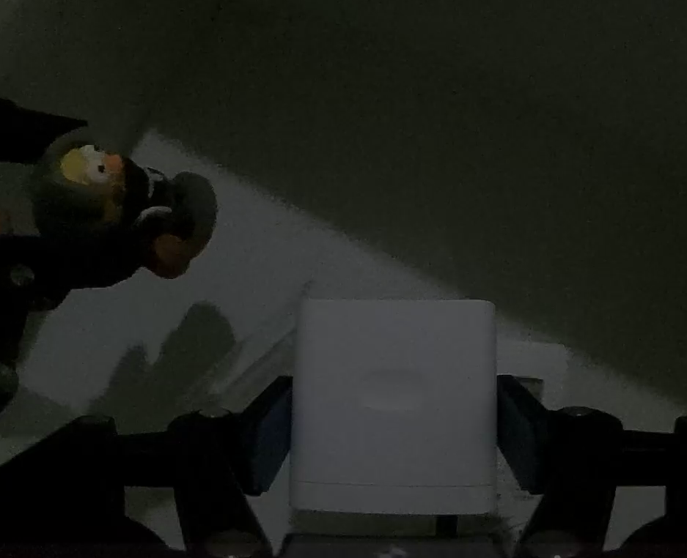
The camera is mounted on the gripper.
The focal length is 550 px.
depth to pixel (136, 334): 9.5in
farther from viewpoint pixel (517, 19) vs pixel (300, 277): pixel (300, 277)
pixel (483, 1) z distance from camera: 6.9in
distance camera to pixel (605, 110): 7.4in
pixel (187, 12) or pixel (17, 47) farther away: pixel (187, 12)
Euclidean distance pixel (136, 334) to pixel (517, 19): 8.2in
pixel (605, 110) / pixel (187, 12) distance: 8.4in
